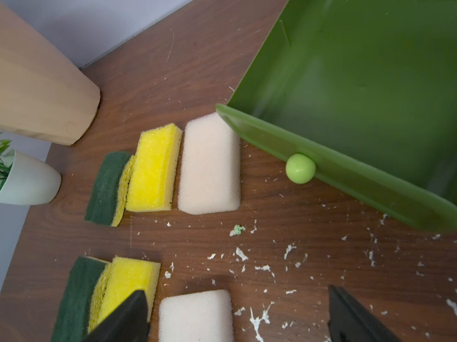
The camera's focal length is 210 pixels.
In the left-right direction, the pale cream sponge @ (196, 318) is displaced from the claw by 3.1 cm to the left.
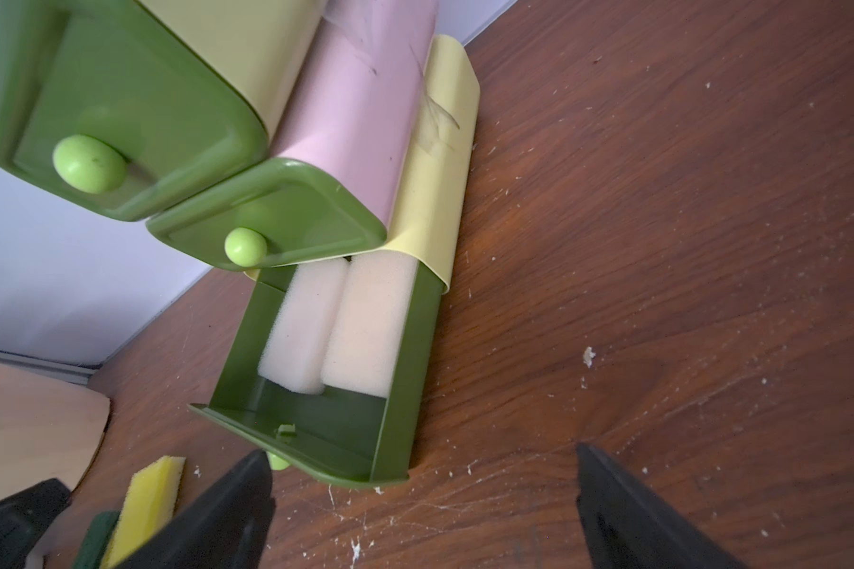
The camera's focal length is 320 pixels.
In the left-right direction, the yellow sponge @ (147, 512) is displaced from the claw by 27.1 cm to the left.
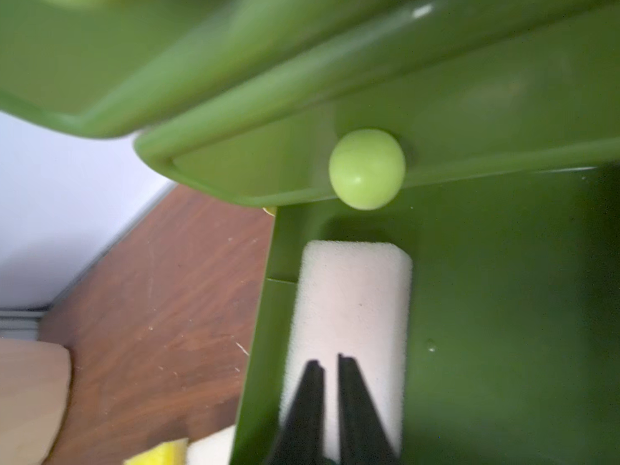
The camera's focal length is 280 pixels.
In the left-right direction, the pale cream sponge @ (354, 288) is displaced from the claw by 2.2 cm to the right.
